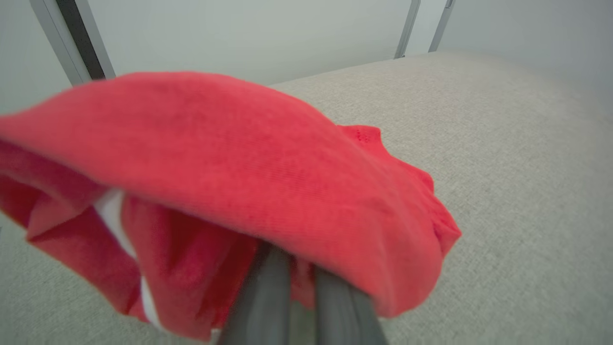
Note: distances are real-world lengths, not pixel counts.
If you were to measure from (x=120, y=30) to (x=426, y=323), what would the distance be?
606mm

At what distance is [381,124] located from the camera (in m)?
0.27

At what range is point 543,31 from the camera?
0.67m

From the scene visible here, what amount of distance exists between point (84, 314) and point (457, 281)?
22.9cm

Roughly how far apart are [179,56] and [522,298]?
64.3 centimetres

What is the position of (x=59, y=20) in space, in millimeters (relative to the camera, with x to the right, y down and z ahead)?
(-405, -248, 355)

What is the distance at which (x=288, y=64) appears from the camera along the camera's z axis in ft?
2.30

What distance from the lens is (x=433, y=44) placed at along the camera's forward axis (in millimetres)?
962

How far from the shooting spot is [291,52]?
68.3 cm

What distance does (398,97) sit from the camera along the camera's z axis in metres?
0.33

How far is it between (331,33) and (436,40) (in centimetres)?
52.2

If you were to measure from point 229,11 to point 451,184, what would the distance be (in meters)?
0.57

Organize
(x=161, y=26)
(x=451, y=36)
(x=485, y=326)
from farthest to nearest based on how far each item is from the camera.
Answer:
(x=451, y=36)
(x=161, y=26)
(x=485, y=326)

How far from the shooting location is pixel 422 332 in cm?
12.4

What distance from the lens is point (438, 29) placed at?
0.92 meters

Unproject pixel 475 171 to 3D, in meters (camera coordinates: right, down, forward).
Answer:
(0.164, 0.001, 0.219)

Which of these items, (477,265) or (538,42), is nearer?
(477,265)

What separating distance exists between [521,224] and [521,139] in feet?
0.49

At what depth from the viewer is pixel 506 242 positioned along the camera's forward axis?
16.7 centimetres

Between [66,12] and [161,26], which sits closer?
[66,12]

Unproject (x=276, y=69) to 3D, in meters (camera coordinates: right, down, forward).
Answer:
(-0.082, -0.297, 0.684)

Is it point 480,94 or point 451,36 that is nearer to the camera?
point 480,94

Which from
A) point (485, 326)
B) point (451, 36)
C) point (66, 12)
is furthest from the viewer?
point (451, 36)
